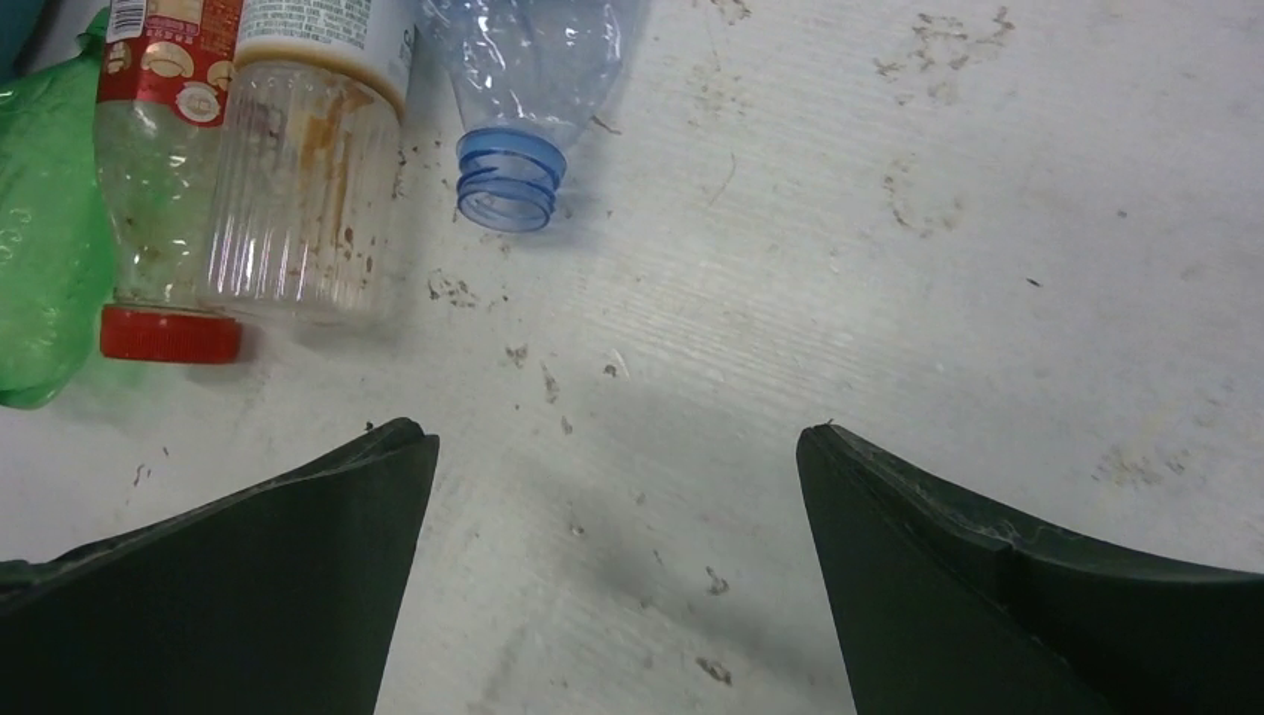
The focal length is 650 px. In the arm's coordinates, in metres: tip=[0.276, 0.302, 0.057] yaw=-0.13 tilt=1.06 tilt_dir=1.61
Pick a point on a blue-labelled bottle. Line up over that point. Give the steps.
Blue-labelled bottle: at (532, 51)
Where the gripper would land: (665, 441)
Gap right in the picture ≈ -0.031 m
Gap up in the picture ≈ 0.115 m
Picture right, in the arm's axes = (cos(yaw), sin(yaw)) = (cos(-0.13), sin(-0.13)) = (0.992, -0.130)
Picture up, in the arm's axes = (-sin(yaw), cos(yaw)) = (0.130, 0.992)
Move = gap right × picture right + gap up × picture up = -0.031 × (0.992, -0.130) + 0.115 × (0.130, 0.992) = (-0.016, 0.118) m
Goal = tip + move = (0.276, 0.302) + (-0.016, 0.118) = (0.260, 0.420) m
Distance to move = √((-0.016)² + 0.118²) = 0.119 m
Lined up to begin with (within 0.02 m)? 0.119 ≥ 0.02, so no
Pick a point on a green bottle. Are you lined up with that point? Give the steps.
Green bottle: at (54, 224)
Where the gripper would land: (665, 441)
Gap right in the picture ≈ -0.214 m
Gap up in the picture ≈ 0.078 m
Picture right, in the arm's axes = (cos(yaw), sin(yaw)) = (cos(-0.13), sin(-0.13)) = (0.992, -0.130)
Picture up, in the arm's axes = (-sin(yaw), cos(yaw)) = (0.130, 0.992)
Move = gap right × picture right + gap up × picture up = -0.214 × (0.992, -0.130) + 0.078 × (0.130, 0.992) = (-0.202, 0.105) m
Goal = tip + move = (0.276, 0.302) + (-0.202, 0.105) = (0.074, 0.407) m
Distance to move = √((-0.202)² + 0.105²) = 0.228 m
Lined up (within 0.02 m)? 0.228 ≥ 0.02, so no
